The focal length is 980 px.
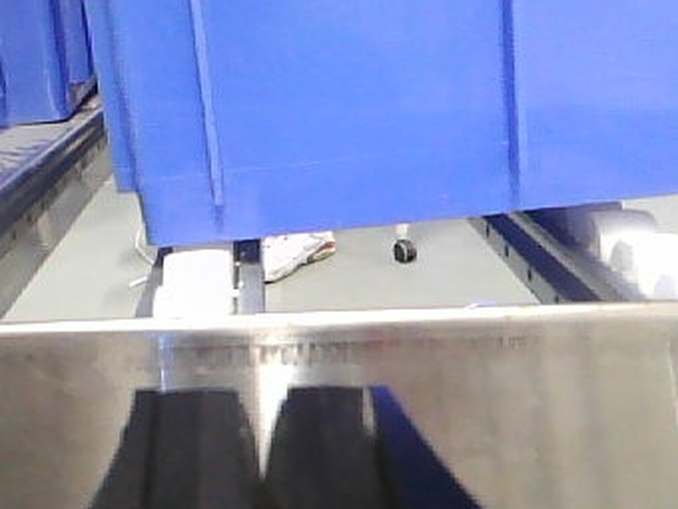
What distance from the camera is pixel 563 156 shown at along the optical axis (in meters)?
0.336

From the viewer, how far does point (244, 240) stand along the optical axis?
0.339 metres

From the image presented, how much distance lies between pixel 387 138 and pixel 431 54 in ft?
0.101

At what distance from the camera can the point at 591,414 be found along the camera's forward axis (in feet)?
0.702

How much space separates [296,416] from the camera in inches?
4.26

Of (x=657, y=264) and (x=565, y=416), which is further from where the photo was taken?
(x=657, y=264)

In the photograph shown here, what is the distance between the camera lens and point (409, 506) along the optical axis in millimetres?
94

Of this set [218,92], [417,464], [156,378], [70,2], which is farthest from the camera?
[70,2]

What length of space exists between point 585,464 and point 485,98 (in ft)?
0.482

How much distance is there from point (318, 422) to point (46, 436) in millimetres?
116

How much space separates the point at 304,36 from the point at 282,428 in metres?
0.224

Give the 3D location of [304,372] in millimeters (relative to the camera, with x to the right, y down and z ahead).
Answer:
(-8, 26, 218)

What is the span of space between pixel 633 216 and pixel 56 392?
0.256 metres

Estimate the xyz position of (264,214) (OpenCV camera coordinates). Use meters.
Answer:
(-0.025, -0.014, 0.333)

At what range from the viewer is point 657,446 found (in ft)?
0.706

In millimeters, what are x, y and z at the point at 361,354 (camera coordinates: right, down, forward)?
(5, 21, 215)

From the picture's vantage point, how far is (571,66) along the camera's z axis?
1.070ft

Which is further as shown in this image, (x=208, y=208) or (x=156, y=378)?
(x=208, y=208)

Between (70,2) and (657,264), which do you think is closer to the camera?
(657,264)

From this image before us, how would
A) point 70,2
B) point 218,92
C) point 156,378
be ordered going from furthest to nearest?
point 70,2, point 218,92, point 156,378

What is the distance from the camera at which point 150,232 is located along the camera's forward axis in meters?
0.327

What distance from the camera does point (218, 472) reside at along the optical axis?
0.098 meters

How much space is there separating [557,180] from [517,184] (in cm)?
1.4
